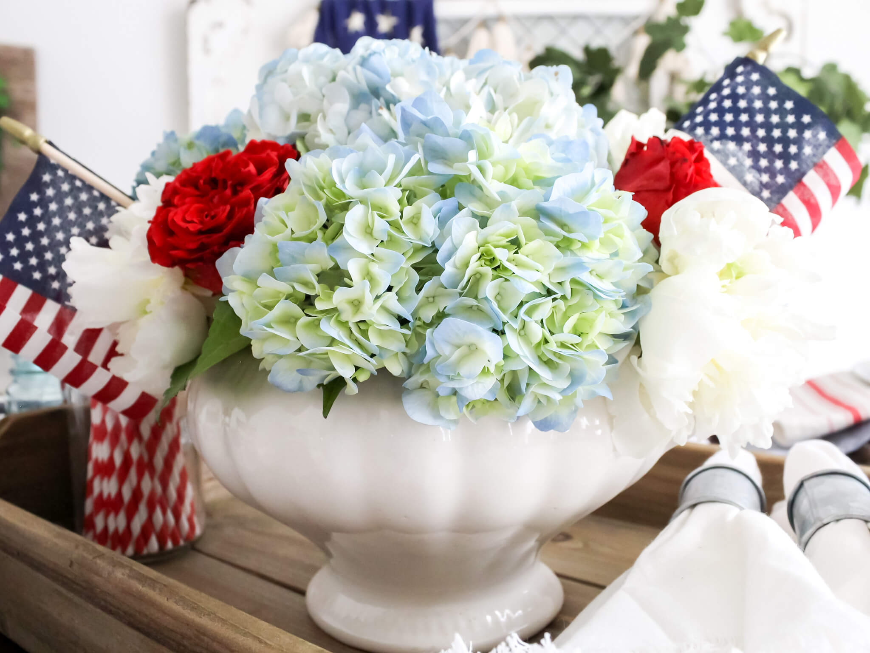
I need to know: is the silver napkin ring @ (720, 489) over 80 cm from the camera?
No.
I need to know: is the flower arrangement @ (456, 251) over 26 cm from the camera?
Yes.
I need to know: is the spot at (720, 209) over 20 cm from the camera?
Yes.
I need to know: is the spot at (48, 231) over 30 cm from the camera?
Yes.
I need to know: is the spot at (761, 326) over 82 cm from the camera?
No.
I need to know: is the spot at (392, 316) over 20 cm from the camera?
Yes.
